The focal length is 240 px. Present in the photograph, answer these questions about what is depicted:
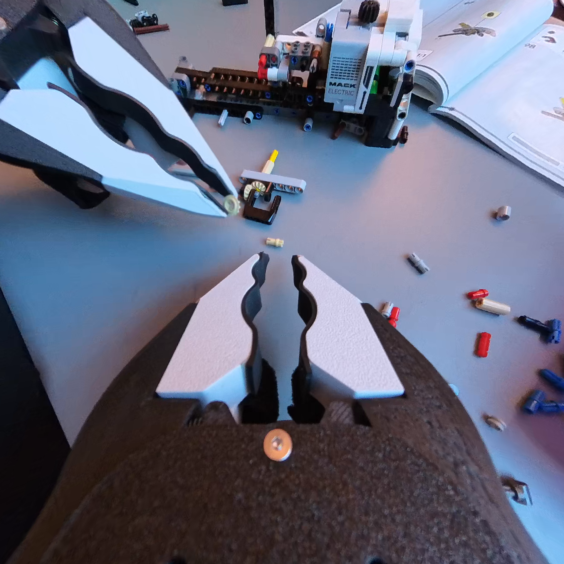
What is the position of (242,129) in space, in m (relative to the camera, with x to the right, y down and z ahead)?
(-0.037, -0.143, 0.221)

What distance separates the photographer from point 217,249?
0.592 feet

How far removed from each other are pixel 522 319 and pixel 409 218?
97mm

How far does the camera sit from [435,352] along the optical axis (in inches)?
5.86

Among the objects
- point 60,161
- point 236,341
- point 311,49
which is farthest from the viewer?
point 311,49

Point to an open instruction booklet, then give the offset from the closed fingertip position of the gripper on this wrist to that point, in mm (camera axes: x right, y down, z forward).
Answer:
(500, 91), offset (199, -158, 63)

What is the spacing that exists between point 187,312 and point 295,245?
0.107 metres

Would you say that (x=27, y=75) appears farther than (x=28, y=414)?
No

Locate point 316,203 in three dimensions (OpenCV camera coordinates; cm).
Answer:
(2.8, -6.3, 19.1)

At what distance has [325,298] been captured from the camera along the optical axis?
0.097m

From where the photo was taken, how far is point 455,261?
16.9cm

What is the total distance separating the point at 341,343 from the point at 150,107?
0.493ft

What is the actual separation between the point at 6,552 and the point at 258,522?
184 mm

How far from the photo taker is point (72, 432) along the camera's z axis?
142 millimetres

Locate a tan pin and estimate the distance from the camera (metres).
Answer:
(274,242), 0.176 metres

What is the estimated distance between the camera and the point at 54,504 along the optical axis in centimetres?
4.5

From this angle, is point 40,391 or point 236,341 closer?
point 236,341

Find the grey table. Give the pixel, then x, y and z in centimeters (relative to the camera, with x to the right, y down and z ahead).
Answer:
[122, 268], at (-12.0, -1.0, 17.8)

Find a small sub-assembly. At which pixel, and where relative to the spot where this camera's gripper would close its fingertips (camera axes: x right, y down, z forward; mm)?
(268, 190), offset (-10, -56, 34)

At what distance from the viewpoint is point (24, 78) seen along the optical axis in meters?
0.112

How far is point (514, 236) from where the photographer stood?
173mm
